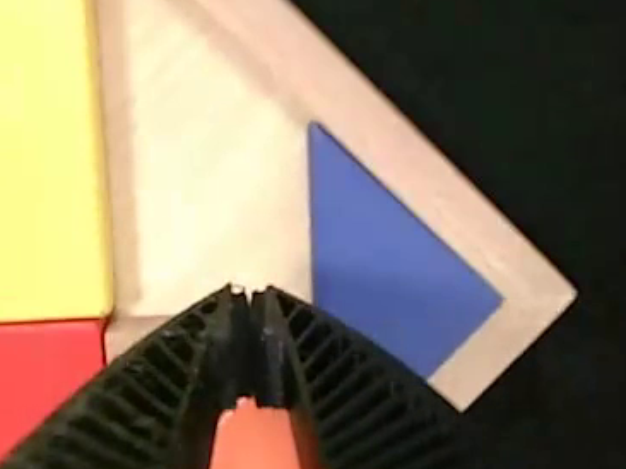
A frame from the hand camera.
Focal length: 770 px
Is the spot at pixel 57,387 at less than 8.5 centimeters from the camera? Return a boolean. false
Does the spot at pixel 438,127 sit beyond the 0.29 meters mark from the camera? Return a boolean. false
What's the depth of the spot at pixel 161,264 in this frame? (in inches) roughly 5.6 inches
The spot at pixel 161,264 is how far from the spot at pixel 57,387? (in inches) roughly 1.1 inches
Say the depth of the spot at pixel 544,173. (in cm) roughly 14.9 centimeters
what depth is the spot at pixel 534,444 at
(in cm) roughly 16.3 centimeters
